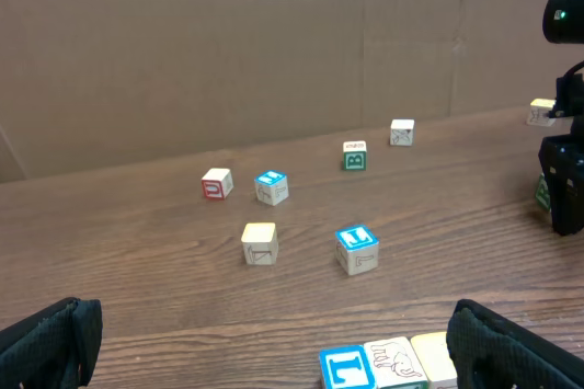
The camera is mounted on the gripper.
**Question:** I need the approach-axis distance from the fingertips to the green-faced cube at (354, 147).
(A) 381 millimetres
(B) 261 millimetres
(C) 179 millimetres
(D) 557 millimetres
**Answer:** A

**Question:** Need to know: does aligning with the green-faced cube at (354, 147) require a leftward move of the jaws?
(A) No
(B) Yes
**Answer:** A

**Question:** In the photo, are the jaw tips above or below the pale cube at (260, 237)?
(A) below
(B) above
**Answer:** A

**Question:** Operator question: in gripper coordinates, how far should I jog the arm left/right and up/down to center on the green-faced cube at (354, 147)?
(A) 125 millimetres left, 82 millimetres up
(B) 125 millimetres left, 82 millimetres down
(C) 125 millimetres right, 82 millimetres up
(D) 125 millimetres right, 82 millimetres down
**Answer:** D

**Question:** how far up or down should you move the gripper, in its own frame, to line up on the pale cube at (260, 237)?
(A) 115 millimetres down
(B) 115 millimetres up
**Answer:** A

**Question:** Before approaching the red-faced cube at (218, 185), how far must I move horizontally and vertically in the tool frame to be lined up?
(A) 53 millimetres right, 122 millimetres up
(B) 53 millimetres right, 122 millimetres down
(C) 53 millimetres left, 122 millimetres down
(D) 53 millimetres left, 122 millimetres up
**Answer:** C

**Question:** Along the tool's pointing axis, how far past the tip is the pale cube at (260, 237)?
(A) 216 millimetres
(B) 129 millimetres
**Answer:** A

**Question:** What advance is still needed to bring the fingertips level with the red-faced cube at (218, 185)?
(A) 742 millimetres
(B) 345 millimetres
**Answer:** B

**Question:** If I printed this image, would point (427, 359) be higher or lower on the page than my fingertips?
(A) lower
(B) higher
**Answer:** A

